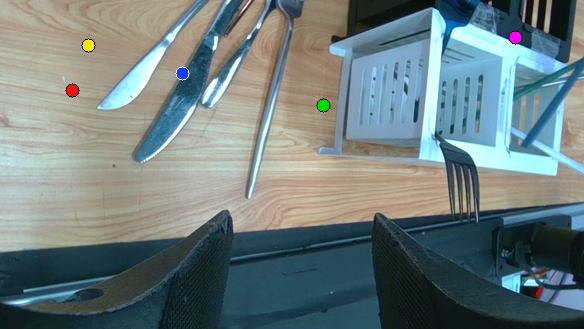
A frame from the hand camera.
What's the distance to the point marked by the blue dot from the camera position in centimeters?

32.2 centimetres

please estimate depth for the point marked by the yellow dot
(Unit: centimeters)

28.8 centimetres

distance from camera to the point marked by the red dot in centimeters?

28.5 centimetres

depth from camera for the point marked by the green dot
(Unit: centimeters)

39.1 centimetres

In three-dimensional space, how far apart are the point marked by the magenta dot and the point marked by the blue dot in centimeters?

27.6 centimetres

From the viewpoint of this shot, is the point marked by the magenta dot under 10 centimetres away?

no

